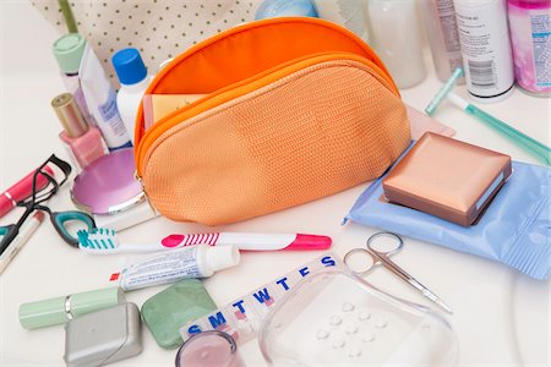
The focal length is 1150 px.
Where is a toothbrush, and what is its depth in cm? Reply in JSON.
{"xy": [168, 242], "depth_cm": 86.9}
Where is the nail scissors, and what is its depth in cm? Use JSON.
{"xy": [391, 264], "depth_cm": 80.5}
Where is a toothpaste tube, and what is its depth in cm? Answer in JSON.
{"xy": [178, 266], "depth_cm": 84.0}
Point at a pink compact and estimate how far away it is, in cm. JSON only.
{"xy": [447, 179], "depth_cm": 80.0}
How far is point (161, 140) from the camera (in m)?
0.822
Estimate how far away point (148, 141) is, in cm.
83.0
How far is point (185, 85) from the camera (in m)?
0.880
